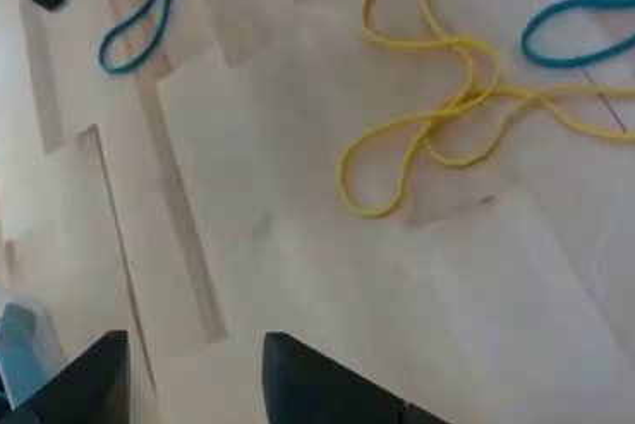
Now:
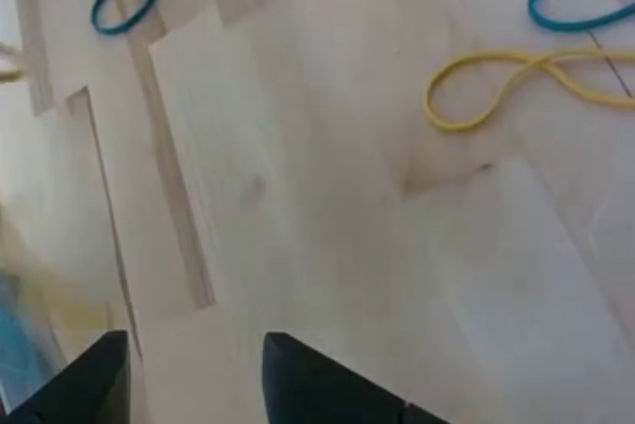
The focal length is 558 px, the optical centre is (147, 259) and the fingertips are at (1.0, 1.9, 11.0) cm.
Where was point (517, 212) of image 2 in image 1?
[520, 243]
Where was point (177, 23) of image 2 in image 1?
[182, 61]
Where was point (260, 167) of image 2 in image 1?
[268, 201]
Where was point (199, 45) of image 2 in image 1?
[205, 83]
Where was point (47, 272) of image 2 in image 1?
[60, 306]
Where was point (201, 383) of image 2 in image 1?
[215, 415]
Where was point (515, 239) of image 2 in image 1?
[519, 270]
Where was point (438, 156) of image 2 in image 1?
[441, 191]
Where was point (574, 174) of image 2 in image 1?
[573, 206]
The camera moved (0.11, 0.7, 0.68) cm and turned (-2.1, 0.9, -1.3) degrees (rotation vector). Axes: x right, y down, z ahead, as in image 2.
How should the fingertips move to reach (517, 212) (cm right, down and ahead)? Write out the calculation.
In image 1: (520, 243)
Lens distortion: small, but the parallax is too slight for a reliable depth
Depth ≈ 19.6 cm
Right of the camera ≈ 13.2 cm
Down from the camera ≈ -1.7 cm
From the fingertips = (right, down, depth) − fingertips = (13.2, -1.7, 19.6) − (1.0, 1.9, 11.0) = (12.2, -3.6, 8.6) cm
Is that point where the fingertips would close? no
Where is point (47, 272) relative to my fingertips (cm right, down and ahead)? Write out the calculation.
In image 1: (60, 306)
Lens distortion: small, but the parallax is too slight for a reliable depth
Depth ≈ 31.3 cm
Right of the camera = (x − centre x) × depth / focal length = (47 − 147) × 31.3 / 558 = -5.6 cm
Down from the camera = (y − centre y) × depth / focal length = (272 − 259) × 31.3 / 558 = 0.7 cm
From the fingertips = (right, down, depth) − fingertips = (-5.6, 0.7, 31.3) − (1.0, 1.9, 11.0) = (-6.6, -1.2, 20.3) cm
Is that point where the fingertips would close? no
